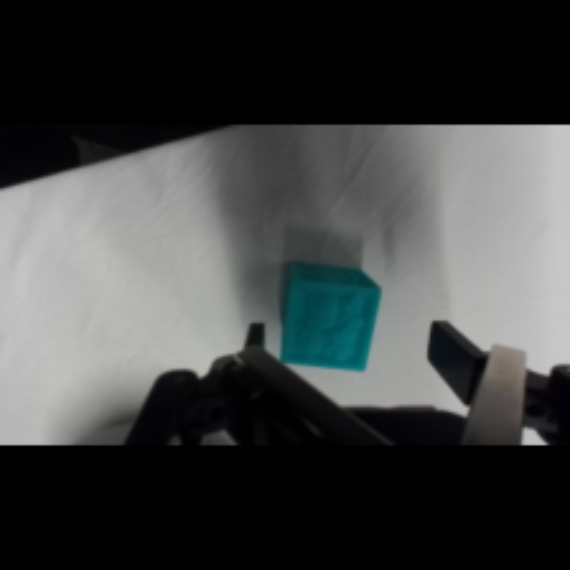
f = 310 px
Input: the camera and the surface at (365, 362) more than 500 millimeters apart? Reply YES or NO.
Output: NO.
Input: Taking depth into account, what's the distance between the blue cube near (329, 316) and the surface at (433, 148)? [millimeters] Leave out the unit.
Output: 136
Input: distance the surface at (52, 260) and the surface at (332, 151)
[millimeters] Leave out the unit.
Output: 217
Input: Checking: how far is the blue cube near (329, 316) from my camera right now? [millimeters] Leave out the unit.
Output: 182
